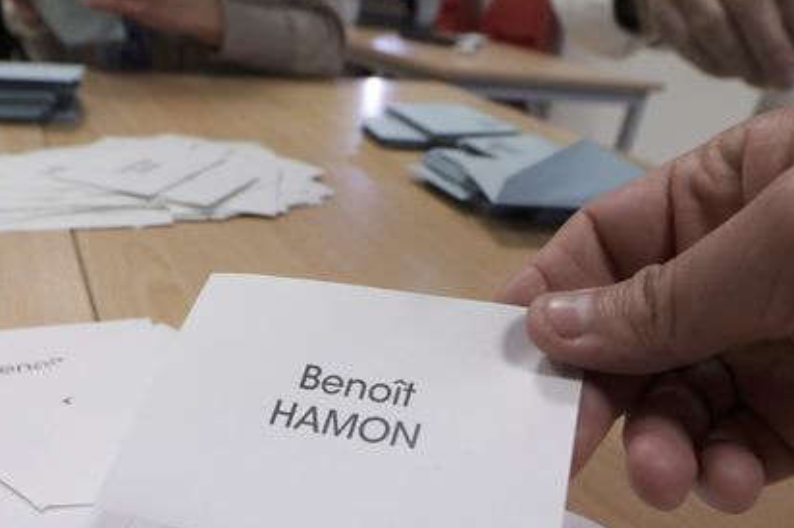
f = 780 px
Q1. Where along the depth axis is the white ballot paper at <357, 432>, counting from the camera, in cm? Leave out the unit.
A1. 27.3

